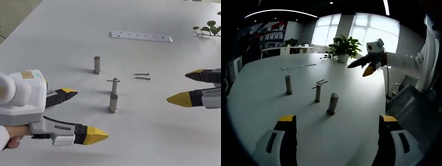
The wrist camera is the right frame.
The depth of the pins near (317, 93) is 8.4 in.
The spot at (285, 48) has a depth from the camera of 77.3 in.
Between the spot at (287, 93) and the spot at (345, 67), the one closer to the camera is the spot at (287, 93).
Seen from the camera, the spot at (349, 78) lies at a depth of 18.8 in.
The vector from the pins near (317, 93) to the spot at (342, 64) has a length of 25.7 in.
Of the spot at (357, 25) and the spot at (298, 105), nearest the camera position is the spot at (298, 105).
The spot at (342, 64) is at a depth of 31.6 in.
